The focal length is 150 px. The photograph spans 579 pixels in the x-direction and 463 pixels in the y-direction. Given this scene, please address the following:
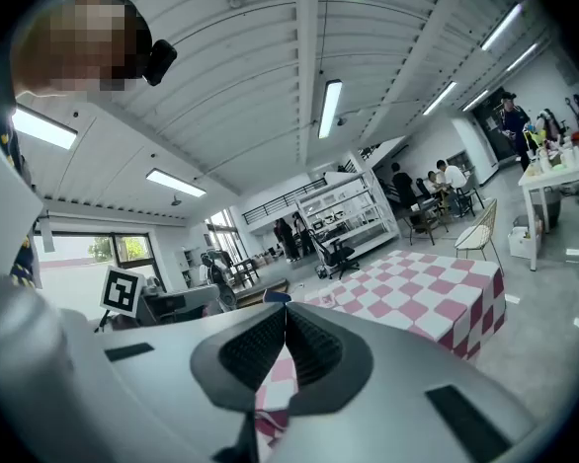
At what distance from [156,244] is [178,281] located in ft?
3.425

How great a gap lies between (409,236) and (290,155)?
341.5 cm

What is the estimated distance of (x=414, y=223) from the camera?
2700mm

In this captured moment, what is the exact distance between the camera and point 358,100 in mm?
2119

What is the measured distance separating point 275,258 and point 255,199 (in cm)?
226.3

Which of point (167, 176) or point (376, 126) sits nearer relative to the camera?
point (167, 176)

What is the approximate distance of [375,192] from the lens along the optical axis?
3530mm

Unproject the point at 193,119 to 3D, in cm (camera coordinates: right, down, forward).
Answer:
(-119.1, -139.1, 139.1)

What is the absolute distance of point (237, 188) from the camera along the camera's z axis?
377.9 centimetres

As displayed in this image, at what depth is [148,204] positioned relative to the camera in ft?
7.844

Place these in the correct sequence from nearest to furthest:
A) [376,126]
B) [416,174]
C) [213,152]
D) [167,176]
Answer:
[167,176], [213,152], [376,126], [416,174]

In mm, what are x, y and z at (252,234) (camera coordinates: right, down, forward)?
(-1348, 108, 5320)

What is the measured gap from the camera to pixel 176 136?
4.827ft

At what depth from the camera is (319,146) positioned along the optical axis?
341.7 centimetres

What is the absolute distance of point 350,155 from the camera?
3.811m

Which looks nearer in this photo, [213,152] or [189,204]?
[213,152]

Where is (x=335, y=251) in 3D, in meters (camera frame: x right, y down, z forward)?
(0.968, 0.417, 3.054)

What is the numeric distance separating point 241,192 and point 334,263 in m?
2.991

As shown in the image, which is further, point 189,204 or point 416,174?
point 416,174

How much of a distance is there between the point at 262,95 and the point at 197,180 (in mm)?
1949

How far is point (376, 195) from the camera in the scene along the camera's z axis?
11.682 ft

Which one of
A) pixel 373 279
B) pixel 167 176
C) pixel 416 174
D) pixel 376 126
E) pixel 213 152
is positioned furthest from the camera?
pixel 416 174

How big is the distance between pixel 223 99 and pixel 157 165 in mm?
1394
